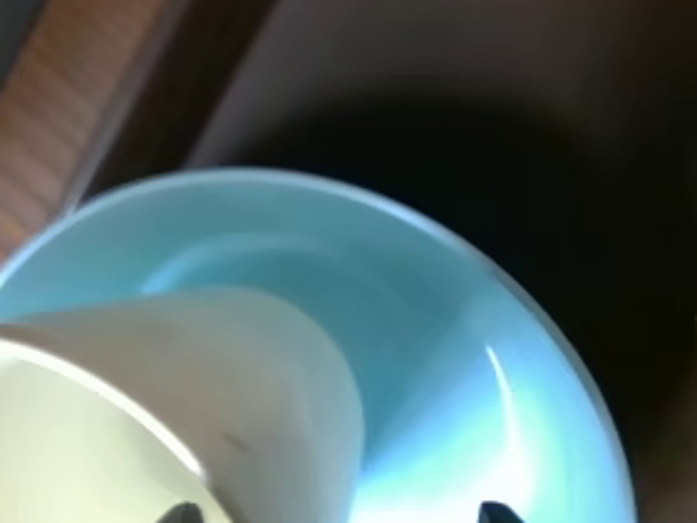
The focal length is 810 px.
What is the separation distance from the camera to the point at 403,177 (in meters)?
0.16

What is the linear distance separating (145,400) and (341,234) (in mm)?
78

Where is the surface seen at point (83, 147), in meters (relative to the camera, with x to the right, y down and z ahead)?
(-0.058, -0.025, 0.176)

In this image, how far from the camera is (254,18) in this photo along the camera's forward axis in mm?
163

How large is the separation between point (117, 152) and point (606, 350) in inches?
4.35

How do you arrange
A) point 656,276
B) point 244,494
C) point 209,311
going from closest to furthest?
point 244,494 → point 209,311 → point 656,276

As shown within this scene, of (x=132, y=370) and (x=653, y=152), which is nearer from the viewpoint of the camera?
(x=132, y=370)

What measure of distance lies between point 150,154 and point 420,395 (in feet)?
0.25

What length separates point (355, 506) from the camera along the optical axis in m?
0.17

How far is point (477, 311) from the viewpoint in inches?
6.33

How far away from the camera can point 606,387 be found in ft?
0.54

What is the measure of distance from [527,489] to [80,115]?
0.12m

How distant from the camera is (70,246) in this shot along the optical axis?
0.14 metres

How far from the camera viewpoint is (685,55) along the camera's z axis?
151mm

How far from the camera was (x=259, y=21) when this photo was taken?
0.535ft

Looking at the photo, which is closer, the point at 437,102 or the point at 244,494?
the point at 244,494

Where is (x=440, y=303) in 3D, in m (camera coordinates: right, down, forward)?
(0.018, 0.009, 0.162)

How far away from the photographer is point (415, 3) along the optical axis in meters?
0.16

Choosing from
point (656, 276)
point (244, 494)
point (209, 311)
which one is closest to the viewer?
point (244, 494)

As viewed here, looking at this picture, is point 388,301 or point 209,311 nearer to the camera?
point 209,311

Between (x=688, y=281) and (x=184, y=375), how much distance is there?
10.4cm

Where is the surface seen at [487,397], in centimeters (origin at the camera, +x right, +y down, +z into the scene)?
(2.8, 2.8, 16.5)
